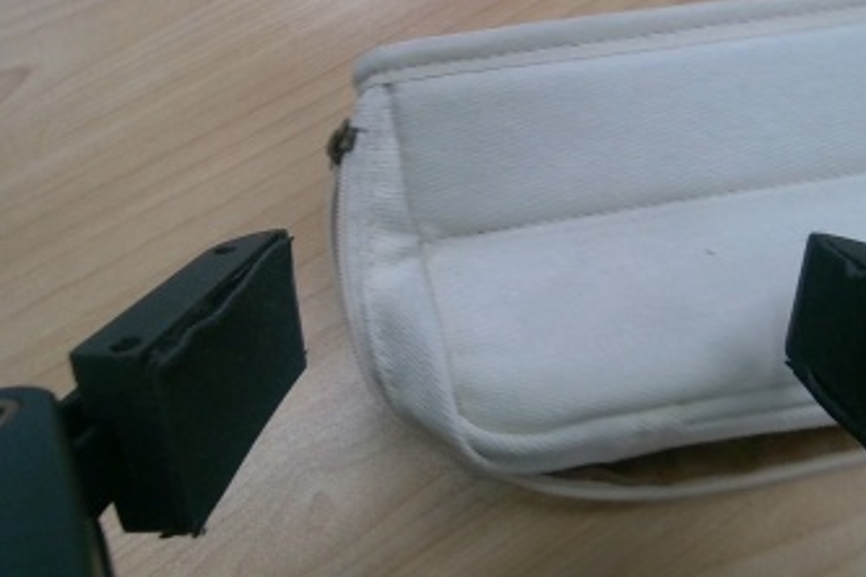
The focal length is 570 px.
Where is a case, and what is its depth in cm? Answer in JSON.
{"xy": [716, 243], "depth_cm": 13.2}
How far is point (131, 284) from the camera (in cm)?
15.5
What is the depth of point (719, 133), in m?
0.147
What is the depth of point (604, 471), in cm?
13.9
